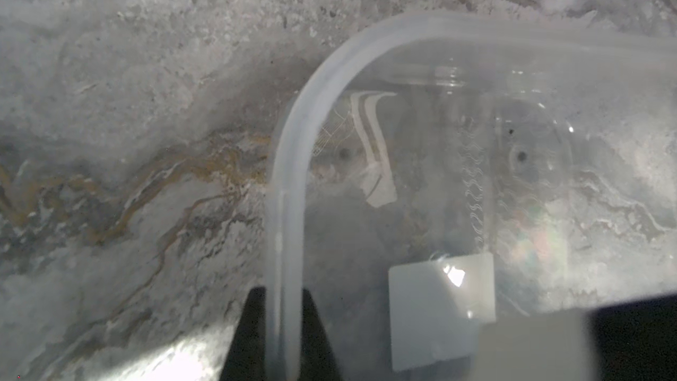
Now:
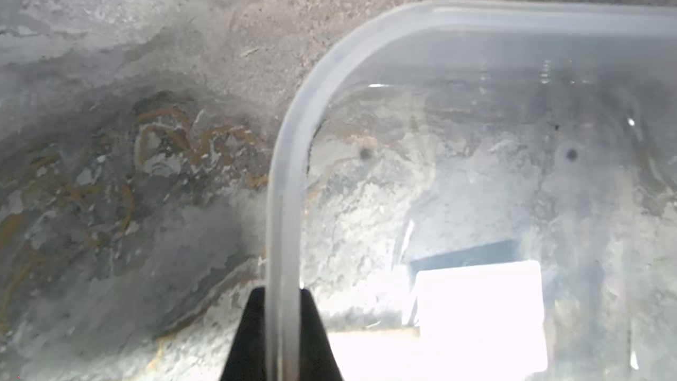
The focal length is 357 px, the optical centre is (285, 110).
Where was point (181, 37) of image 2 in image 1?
out of view
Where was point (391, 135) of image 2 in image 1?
[256, 167]
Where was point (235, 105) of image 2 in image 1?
[69, 151]
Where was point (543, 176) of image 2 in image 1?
[413, 194]
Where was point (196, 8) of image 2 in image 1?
[13, 39]
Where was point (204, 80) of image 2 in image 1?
[27, 124]
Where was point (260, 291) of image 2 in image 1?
on the gripper
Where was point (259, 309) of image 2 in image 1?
on the gripper
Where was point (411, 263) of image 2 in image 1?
hidden
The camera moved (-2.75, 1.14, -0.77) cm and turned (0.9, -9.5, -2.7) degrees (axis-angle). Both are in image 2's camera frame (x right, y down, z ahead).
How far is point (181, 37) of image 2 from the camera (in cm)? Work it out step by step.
Match in image 1: out of view, so can't triangulate
Estimated depth ≈ 11.5 cm
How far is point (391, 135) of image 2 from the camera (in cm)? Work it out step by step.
Match in image 1: (256, 167)
Lens distortion: small
With the camera's turn undone = (256, 167) rotated by (-0.9, 9.5, 2.7) degrees = (313, 173)
Parallax in x = 313 − 391 = -78 px
Pixels from centre = 313 − 285 = 28 px
Depth = (focal length × move right − pixels from centre × move ahead) ÷ parallax = (357 × (-2.75) − 28 × (-0.77)) ÷ (-78) = (-981.75 − (-21.56)) ÷ (-78) = -960.19 ÷ (-78) = 12.3 cm
